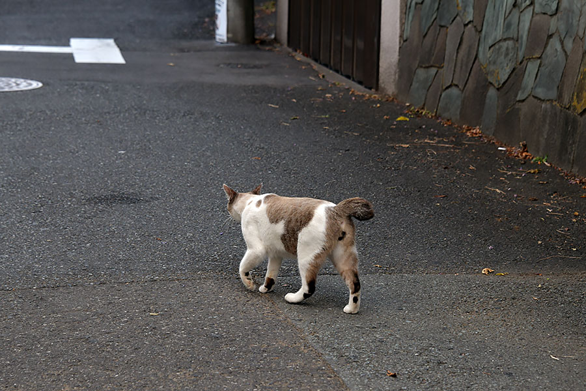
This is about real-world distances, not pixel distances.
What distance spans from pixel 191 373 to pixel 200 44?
22837mm

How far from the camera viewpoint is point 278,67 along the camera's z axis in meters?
24.3

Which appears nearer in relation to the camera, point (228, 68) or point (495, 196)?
point (495, 196)

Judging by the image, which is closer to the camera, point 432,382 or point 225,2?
point 432,382

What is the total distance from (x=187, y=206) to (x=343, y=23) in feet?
38.5

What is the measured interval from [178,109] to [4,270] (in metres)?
9.43

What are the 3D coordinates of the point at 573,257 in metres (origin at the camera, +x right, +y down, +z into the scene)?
(1.84, 0.40, 9.66)

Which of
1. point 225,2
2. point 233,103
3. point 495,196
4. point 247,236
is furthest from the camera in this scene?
point 225,2

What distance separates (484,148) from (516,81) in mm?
775

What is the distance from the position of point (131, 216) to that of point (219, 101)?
8.49 meters

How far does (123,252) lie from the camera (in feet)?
30.5

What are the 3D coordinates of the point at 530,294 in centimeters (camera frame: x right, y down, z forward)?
(136, 57, 841)

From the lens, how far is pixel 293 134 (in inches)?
631

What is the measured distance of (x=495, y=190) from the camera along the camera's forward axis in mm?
12484

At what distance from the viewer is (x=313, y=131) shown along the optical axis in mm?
16266

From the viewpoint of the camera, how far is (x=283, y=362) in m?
6.61

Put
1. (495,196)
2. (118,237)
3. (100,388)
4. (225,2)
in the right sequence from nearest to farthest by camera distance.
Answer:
(100,388) → (118,237) → (495,196) → (225,2)

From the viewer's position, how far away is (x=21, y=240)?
954 cm

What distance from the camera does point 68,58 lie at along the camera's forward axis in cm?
2423

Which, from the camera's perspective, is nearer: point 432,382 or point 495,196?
point 432,382

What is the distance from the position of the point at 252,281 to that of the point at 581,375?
7.26ft

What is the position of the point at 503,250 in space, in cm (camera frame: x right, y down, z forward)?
(141, 37, 986)

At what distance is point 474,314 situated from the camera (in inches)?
309
